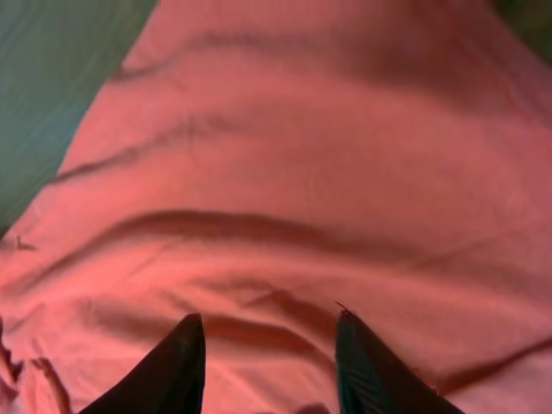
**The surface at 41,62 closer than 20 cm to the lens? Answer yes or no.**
no

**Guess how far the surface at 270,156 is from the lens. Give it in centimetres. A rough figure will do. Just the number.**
21

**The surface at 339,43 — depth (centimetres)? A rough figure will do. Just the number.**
18

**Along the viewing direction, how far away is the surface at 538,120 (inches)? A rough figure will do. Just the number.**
6

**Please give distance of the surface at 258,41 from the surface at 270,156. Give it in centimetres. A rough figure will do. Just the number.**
6

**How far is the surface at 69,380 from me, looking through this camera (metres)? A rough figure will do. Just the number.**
0.37

